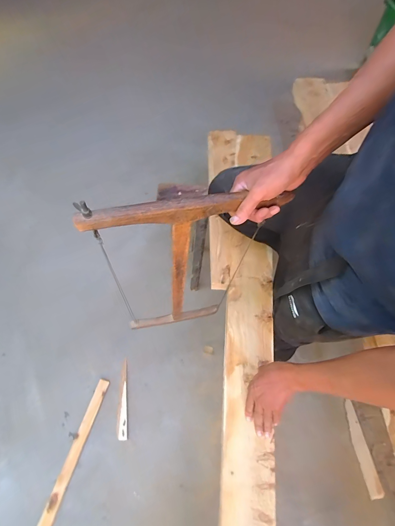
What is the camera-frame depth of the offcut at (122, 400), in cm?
119.1
